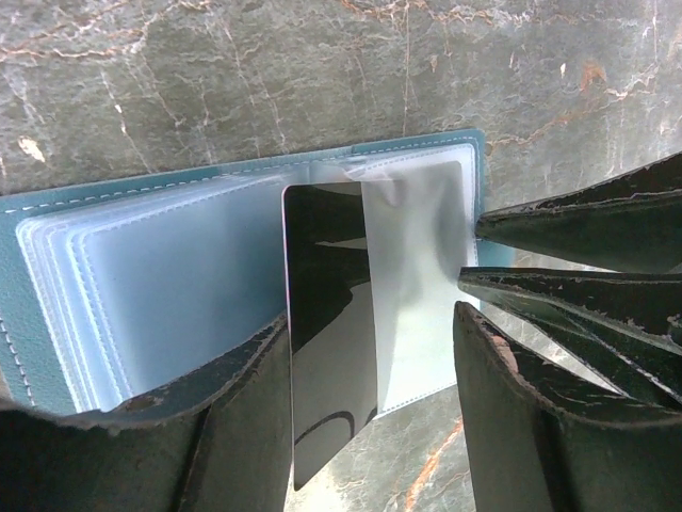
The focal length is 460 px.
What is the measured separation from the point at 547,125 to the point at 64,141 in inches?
6.93

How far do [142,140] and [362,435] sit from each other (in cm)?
13.6

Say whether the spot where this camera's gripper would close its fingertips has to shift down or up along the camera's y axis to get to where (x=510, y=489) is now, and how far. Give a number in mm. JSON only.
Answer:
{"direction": "down", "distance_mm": 23}

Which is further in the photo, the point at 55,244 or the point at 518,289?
the point at 518,289

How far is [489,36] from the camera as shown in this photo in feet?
0.539

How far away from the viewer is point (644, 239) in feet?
0.414

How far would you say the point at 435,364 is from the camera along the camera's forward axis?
0.181 meters

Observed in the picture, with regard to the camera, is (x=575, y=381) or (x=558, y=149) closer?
(x=575, y=381)

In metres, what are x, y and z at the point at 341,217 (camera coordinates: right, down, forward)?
(0.001, -0.011, 0.133)

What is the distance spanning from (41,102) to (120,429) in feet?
0.301

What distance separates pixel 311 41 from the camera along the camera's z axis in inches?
5.25

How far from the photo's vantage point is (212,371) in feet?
0.307

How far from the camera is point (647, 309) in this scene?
100 mm

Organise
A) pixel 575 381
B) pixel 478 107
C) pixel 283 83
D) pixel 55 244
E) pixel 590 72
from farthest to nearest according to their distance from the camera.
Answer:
pixel 590 72, pixel 478 107, pixel 283 83, pixel 55 244, pixel 575 381

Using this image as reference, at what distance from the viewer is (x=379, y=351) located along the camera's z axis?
15.9cm

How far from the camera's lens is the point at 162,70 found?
0.118 meters

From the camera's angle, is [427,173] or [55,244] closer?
[55,244]

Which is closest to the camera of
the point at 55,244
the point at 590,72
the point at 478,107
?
the point at 55,244

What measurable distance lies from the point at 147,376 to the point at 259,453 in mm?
45

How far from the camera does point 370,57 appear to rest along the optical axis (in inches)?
5.65

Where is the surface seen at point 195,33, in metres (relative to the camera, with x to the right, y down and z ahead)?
(-0.036, -0.056, 0.119)

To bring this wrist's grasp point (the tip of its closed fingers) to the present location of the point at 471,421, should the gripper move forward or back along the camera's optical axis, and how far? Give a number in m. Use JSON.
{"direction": "back", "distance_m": 0.034}

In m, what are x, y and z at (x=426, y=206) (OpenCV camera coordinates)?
(0.029, -0.017, 0.153)

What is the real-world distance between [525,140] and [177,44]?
0.138 meters

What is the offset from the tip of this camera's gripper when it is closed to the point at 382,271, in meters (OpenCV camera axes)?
(0.002, -0.014, 0.001)

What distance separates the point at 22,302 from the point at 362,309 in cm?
8.9

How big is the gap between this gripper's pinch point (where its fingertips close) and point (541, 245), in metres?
0.062
